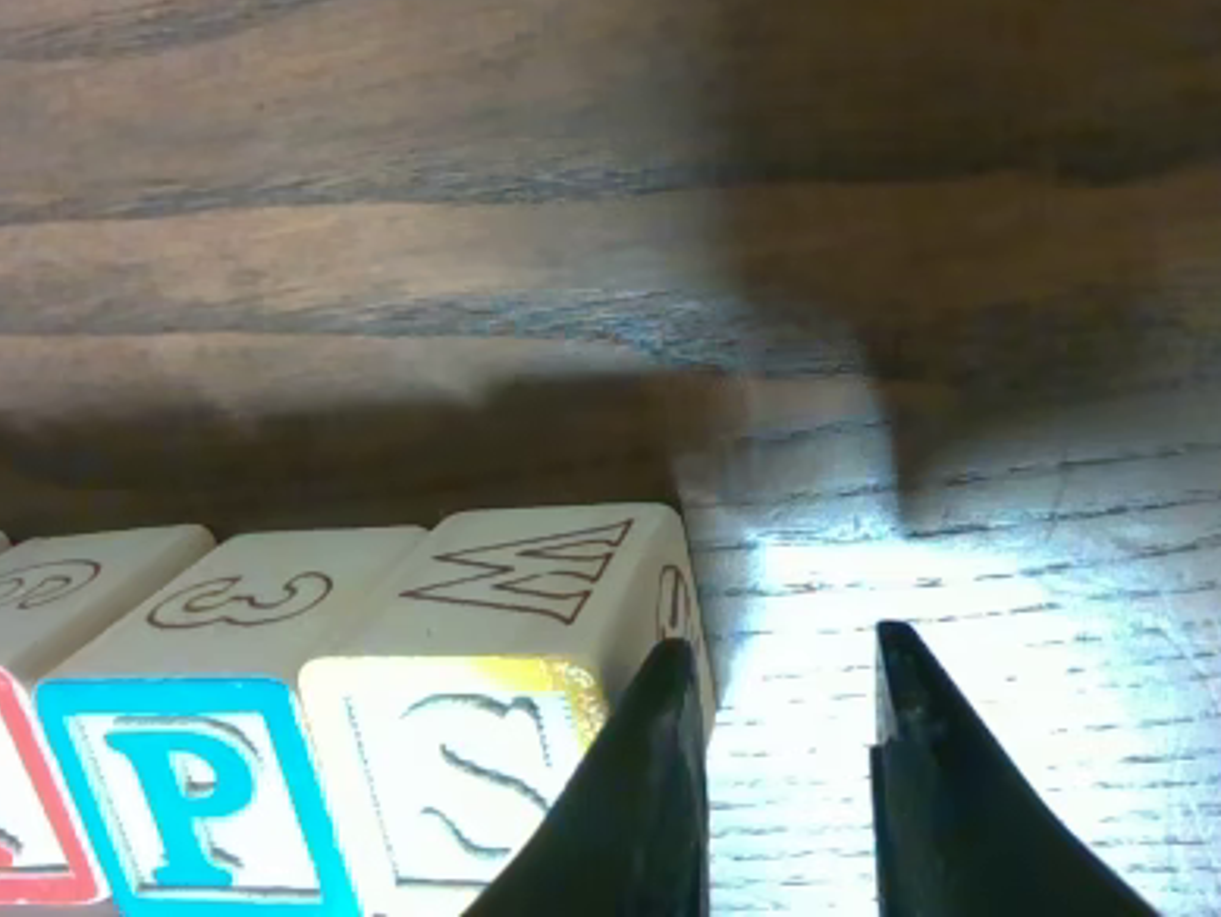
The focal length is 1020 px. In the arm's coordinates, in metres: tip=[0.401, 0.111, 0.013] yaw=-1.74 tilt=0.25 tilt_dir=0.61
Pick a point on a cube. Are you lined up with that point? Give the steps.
Cube: pixel (171, 708)
Spot straight below the gripper: (789, 606)
Error right in the image: about -0.056 m
Error up in the image: about 0.000 m
Image right, in the arm's axes = (cos(yaw), sin(yaw)) = (cos(-1.74), sin(-1.74)) = (-0.168, -0.986)
Image up, in the arm's axes = (-sin(yaw), cos(yaw)) = (0.986, -0.168)
Move = error right * image right + error up * image up = -0.056 * (-0.168, -0.986) + 0.000 * (0.986, -0.168) = (0.009, 0.055) m
Target = tip + move = (0.401, 0.111) + (0.009, 0.055) = (0.410, 0.166) m
Distance to move = sqrt(0.009^2 + 0.055^2) = 0.056 m
Lined up (within 0.02 m)? 0.056 >= 0.02, so no
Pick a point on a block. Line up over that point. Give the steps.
Block: pixel (456, 692)
Spot straight below the gripper: (789, 606)
Error right in the image: about -0.026 m
Error up in the image: about 0.005 m (measured parallel to the ground, though from here the point appears below the landing spot)
Image right, in the arm's axes = (cos(yaw), sin(yaw)) = (cos(-1.74), sin(-1.74)) = (-0.168, -0.986)
Image up, in the arm's axes = (-sin(yaw), cos(yaw)) = (0.986, -0.168)
Move = error right * image right + error up * image up = -0.026 * (-0.168, -0.986) + 0.005 * (0.986, -0.168) = (0.009, 0.025) m
Target = tip + move = (0.401, 0.111) + (0.009, 0.025) = (0.410, 0.136) m
Distance to move = sqrt(0.009^2 + 0.025^2) = 0.027 m
Lined up before moving (within 0.02 m)? 0.027 >= 0.02, so no
